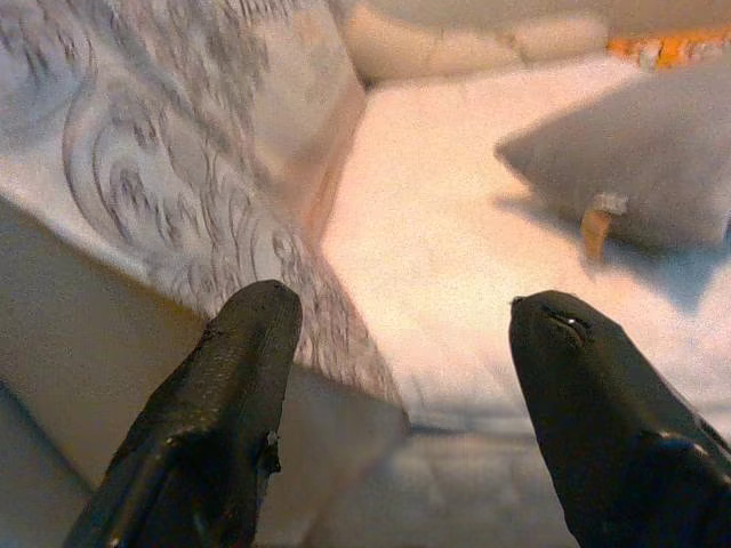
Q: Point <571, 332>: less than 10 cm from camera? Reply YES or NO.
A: YES.
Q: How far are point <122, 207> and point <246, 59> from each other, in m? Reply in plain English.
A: Measured point to point, point <122, 207> and point <246, 59> are 0.410 m apart.
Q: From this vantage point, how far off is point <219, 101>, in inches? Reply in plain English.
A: Point <219, 101> lies at roughly 19.1 in from the camera.
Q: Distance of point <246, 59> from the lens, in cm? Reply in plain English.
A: The distance from the camera to point <246, 59> is 56.6 cm.
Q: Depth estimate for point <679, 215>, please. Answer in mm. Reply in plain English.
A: Relative to the camera, point <679, 215> sits at a depth of 379 mm.
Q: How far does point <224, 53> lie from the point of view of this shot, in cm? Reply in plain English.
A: The z-distance from the camera to point <224, 53> is 51.9 cm.
